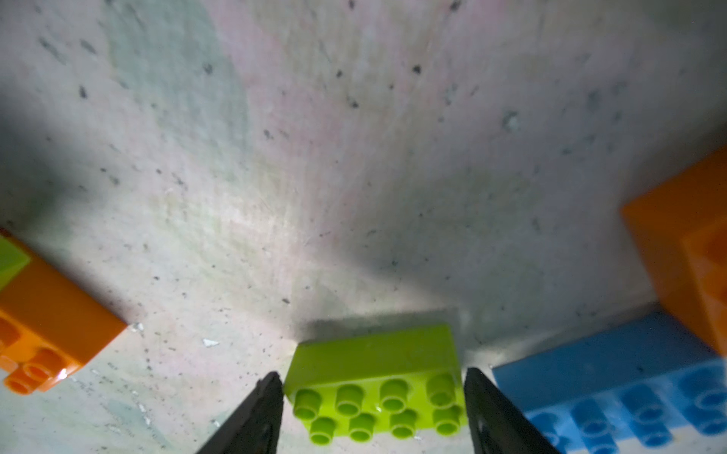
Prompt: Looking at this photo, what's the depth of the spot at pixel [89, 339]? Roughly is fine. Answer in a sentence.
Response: Its depth is about 97 millimetres.

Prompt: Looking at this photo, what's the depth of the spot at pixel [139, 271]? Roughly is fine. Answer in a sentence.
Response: Its depth is about 97 millimetres.

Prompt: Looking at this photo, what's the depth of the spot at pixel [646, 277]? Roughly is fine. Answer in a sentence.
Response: Its depth is about 86 millimetres.

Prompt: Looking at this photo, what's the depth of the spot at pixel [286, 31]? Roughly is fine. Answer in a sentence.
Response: Its depth is about 62 millimetres.

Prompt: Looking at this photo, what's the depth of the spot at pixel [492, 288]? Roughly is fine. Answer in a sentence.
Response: Its depth is about 91 millimetres.

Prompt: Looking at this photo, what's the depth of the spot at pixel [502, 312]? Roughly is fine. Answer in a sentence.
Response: Its depth is about 95 millimetres.

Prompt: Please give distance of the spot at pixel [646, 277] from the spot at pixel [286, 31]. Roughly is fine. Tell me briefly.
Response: Just about 130 millimetres.

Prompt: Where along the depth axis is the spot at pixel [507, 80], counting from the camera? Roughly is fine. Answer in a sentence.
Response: I'd estimate 63 millimetres.

